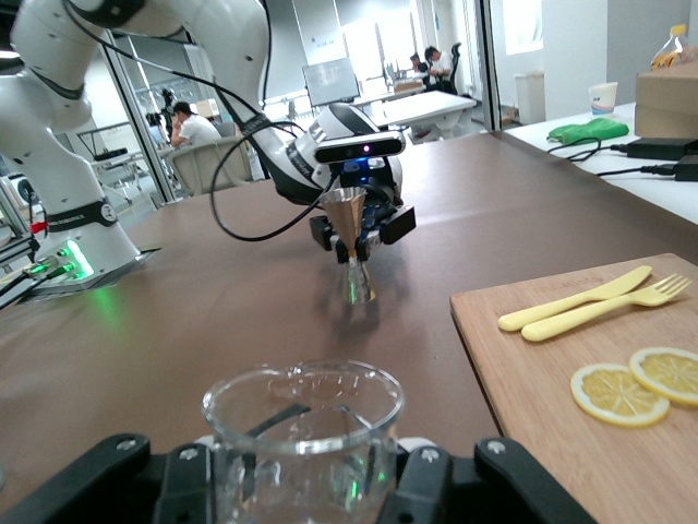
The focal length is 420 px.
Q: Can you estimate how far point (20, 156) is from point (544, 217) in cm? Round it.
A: approx. 89 centimeters
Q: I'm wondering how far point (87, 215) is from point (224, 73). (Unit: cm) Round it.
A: approx. 47 centimeters
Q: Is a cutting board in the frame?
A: yes
